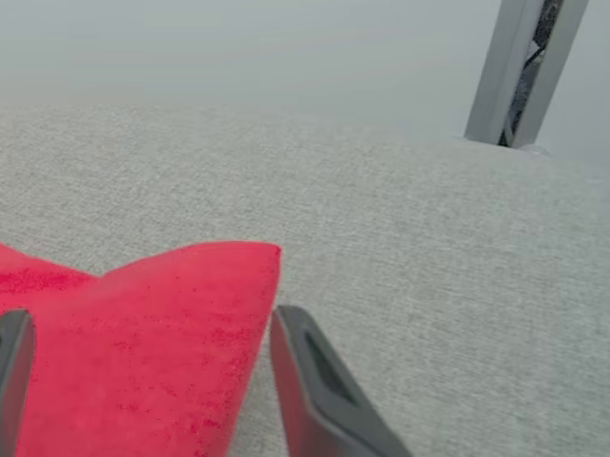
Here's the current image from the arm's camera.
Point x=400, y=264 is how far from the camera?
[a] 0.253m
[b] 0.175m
[a] 0.253m
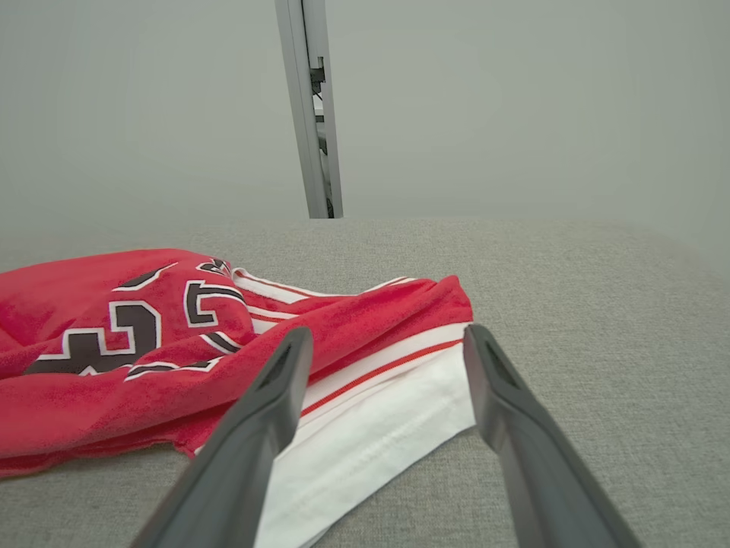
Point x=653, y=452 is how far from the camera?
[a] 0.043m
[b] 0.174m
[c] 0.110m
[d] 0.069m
[b] 0.174m
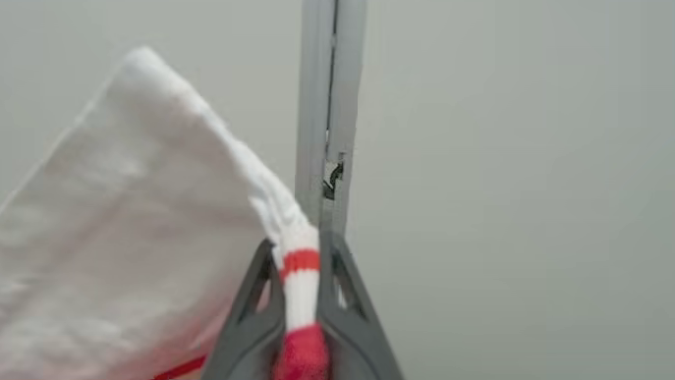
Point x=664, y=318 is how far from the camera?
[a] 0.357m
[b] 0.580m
[b] 0.580m
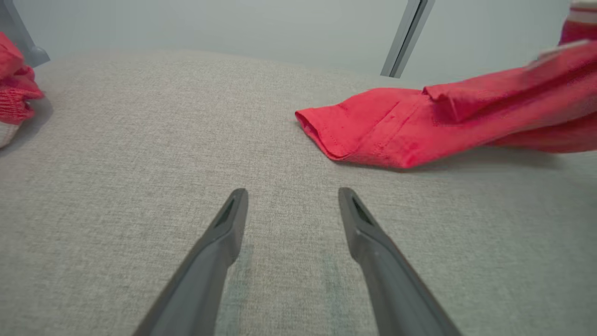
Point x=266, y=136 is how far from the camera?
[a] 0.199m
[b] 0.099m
[a] 0.199m
